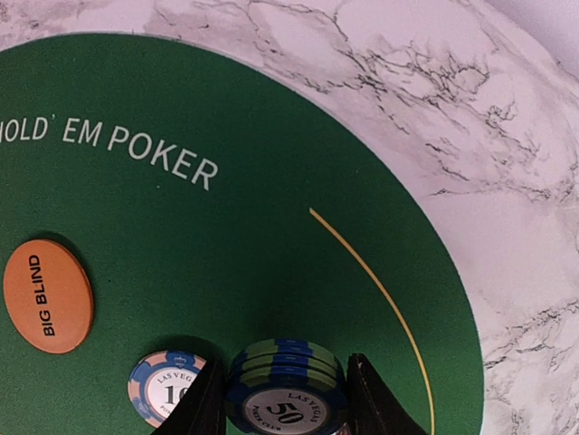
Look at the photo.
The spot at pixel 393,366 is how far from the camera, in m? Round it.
0.12 m.
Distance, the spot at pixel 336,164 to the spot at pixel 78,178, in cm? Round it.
11 cm.
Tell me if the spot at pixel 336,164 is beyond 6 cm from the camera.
Yes.
